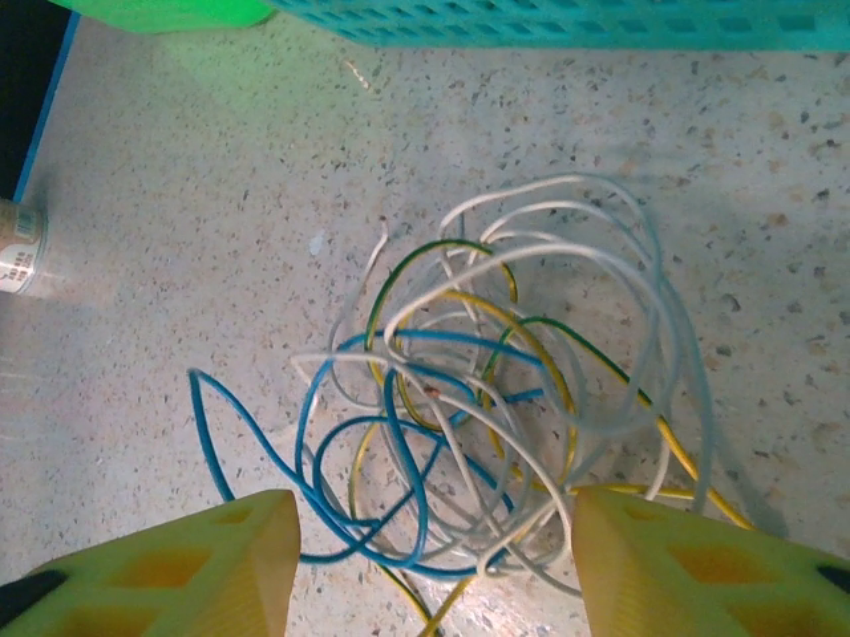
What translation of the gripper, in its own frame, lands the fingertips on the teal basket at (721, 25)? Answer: 2.3 inches right; 3.2 inches up; 2.1 inches forward
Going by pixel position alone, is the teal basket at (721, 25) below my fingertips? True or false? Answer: False
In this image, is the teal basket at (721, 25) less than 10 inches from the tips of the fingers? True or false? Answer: True
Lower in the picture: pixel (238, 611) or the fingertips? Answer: Pixel (238, 611)
